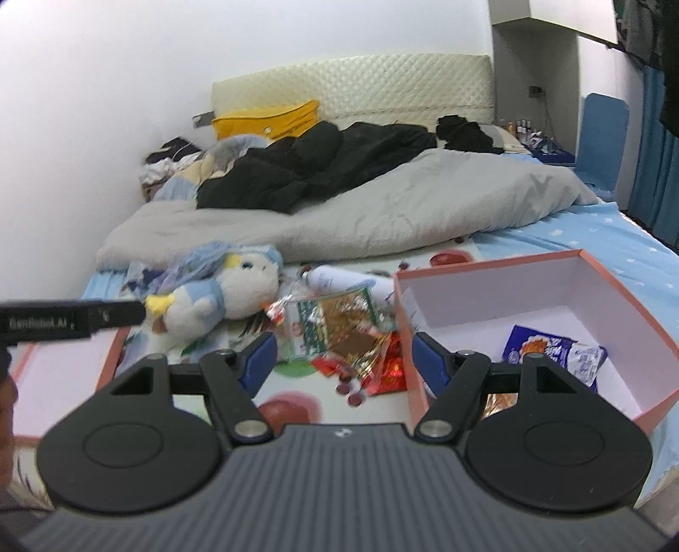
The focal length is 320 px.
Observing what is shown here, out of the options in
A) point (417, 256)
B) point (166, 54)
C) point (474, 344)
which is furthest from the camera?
point (166, 54)

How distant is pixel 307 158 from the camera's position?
88.4cm

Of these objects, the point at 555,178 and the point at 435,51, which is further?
the point at 435,51

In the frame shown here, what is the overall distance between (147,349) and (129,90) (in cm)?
179.5

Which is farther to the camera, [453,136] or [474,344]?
[453,136]

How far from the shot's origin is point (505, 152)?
136.6 centimetres

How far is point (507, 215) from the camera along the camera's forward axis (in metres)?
0.683

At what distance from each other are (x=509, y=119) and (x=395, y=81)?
0.838m

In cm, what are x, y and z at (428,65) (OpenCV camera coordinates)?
(53.2, -123.5, 162.4)

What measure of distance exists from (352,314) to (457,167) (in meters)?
0.604

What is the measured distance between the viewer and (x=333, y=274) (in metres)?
0.566

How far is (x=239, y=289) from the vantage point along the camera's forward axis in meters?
0.515

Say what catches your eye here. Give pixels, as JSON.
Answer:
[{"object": "pink box", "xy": [614, 318]}, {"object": "blue snack bag", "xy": [552, 348]}]

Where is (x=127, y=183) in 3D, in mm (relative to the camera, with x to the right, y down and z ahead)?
(-1273, -475, 1498)

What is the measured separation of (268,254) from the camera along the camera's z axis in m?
0.602

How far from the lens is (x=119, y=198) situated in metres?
1.429

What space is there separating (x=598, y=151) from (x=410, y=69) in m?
1.246

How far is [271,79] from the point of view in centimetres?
167.8
